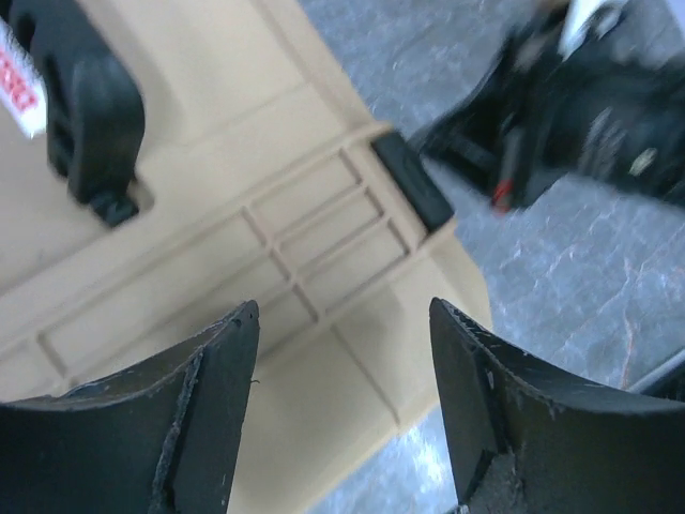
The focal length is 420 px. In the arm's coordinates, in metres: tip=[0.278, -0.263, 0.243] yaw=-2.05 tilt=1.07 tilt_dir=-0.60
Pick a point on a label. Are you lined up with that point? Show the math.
Label: pixel (23, 86)
Where the gripper would land if lowered straight down: (335, 315)
Error right in the picture ≈ -0.126 m
Error up in the picture ≈ 0.090 m
Picture right, in the arm's axes = (cos(yaw), sin(yaw)) = (cos(-2.05), sin(-2.05)) = (-0.461, -0.887)
Picture up, in the arm's axes = (-sin(yaw), cos(yaw)) = (0.887, -0.461)
Move = error right × picture right + error up × picture up = -0.126 × (-0.461, -0.887) + 0.090 × (0.887, -0.461) = (0.138, 0.070) m
New position = tip + move = (0.278, -0.263) + (0.138, 0.070) = (0.416, -0.193) m
Distance to move = √(0.138² + 0.070²) = 0.155 m
Lined up (within 0.02 m)? 0.155 ≥ 0.02, so no
